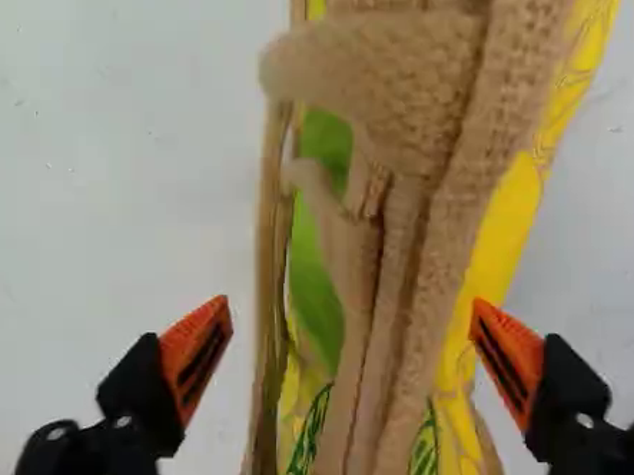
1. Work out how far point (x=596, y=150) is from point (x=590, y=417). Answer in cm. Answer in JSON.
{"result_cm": 27.5}
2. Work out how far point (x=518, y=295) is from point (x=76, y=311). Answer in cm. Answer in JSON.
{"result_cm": 50.9}
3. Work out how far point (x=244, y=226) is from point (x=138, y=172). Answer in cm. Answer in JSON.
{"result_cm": 11.4}
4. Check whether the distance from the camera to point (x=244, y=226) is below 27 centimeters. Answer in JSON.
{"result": false}
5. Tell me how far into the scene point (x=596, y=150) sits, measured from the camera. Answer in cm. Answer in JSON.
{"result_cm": 28.2}
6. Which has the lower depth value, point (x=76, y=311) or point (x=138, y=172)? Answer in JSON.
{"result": "point (x=138, y=172)"}
